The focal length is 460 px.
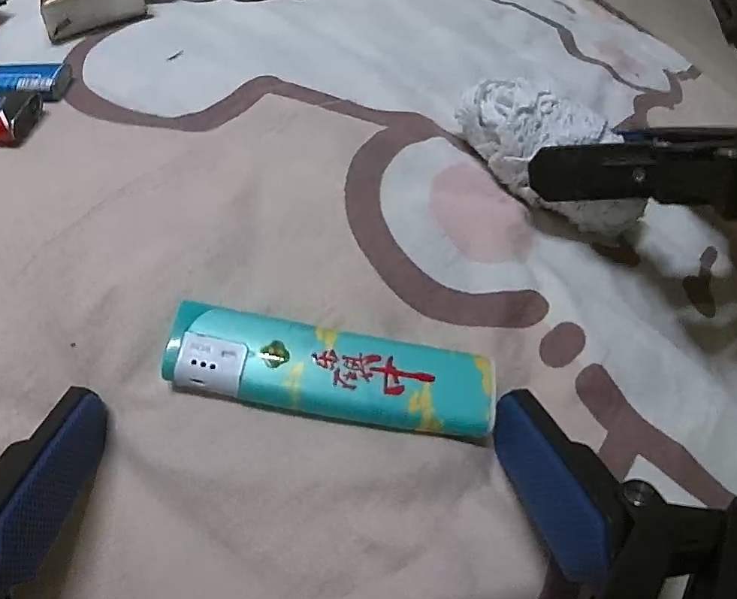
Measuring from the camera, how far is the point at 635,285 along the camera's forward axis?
0.151 meters

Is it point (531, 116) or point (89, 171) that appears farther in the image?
point (531, 116)

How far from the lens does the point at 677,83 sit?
10.44 inches

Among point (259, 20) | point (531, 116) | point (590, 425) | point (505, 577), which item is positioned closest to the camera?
point (505, 577)

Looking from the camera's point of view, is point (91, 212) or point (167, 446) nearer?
point (167, 446)

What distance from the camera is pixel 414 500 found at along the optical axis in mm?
97

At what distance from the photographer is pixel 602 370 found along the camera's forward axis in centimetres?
12.4

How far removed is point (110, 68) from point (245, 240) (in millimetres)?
114

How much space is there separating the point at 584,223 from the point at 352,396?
10.6 centimetres

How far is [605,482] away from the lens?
0.247ft

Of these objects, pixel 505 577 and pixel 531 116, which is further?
pixel 531 116

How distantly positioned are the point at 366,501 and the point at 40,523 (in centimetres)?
6.7

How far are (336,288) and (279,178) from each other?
0.043m

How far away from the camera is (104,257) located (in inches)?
4.42

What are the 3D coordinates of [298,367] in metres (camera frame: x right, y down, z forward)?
(-0.015, 0.015, 0.102)

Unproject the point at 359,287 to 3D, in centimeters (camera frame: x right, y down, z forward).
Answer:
(-0.2, -0.3, 12.5)

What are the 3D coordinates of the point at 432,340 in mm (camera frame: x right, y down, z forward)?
(17, 11, 120)

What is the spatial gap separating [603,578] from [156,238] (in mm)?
132

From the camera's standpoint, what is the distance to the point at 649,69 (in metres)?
0.266

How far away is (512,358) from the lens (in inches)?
4.80

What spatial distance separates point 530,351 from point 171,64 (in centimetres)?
17.3

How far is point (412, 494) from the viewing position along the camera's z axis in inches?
3.82

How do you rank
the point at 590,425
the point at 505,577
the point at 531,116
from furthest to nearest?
the point at 531,116 → the point at 590,425 → the point at 505,577
